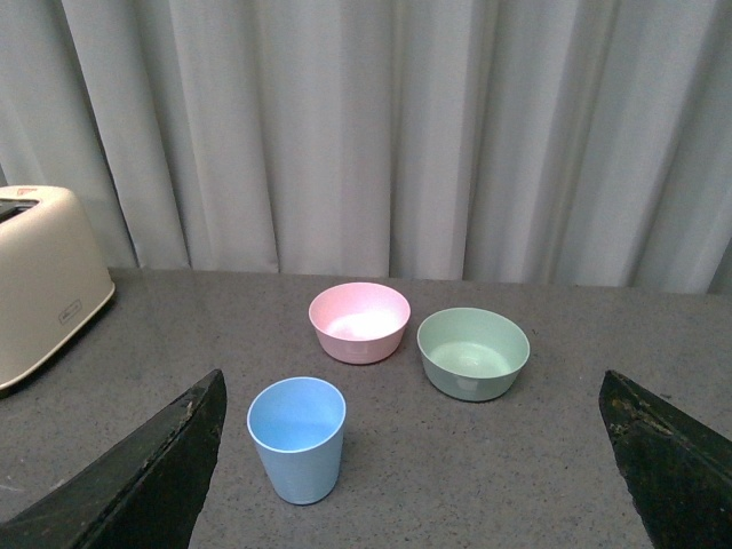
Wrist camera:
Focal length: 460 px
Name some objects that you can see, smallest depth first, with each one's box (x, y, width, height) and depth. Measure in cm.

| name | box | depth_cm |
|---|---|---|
| blue cup | [247, 377, 100, 127] | 40.3 |
| cream toaster | [0, 186, 114, 204] | 52.3 |
| green bowl | [417, 308, 113, 93] | 53.3 |
| pink bowl | [309, 283, 102, 81] | 58.8 |
| gray curtain | [0, 0, 732, 293] | 60.5 |

